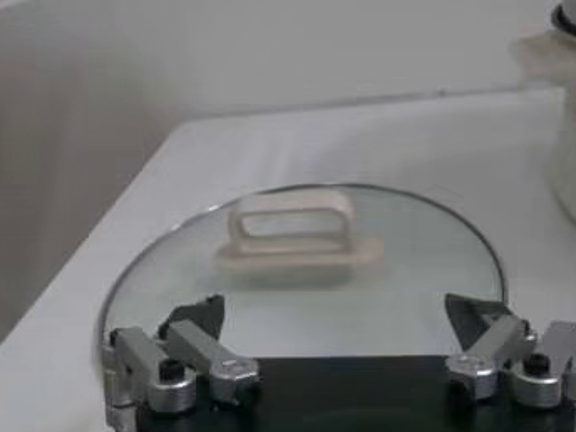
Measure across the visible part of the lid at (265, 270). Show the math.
Physical span: about 28.9 cm
Endpoints: (126, 270), (501, 270)
Span in pixels = 501 - 126 = 375 px
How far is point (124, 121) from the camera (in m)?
0.788
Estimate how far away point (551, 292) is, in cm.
36.0
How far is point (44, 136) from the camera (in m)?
0.812
